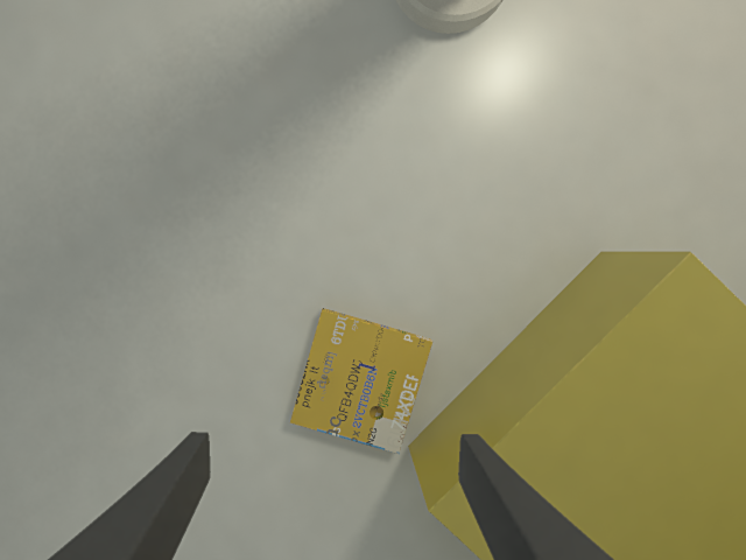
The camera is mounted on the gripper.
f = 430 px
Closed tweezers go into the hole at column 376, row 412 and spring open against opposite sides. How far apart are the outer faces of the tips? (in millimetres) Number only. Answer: 11
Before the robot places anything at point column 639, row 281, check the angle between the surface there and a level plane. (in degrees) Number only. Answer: 90
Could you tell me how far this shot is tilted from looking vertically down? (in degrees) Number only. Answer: 5
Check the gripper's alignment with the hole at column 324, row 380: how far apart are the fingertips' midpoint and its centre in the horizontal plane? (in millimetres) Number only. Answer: 31
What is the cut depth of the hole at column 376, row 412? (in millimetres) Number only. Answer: 7
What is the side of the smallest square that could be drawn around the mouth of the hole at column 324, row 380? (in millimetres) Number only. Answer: 7
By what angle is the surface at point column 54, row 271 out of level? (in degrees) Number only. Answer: 0
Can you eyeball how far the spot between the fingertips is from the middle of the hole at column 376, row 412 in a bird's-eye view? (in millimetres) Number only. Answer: 59
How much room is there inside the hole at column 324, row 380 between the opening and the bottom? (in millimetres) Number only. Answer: 3
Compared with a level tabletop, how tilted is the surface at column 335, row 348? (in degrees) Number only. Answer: 0
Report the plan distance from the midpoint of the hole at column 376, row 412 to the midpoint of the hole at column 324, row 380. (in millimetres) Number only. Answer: 47
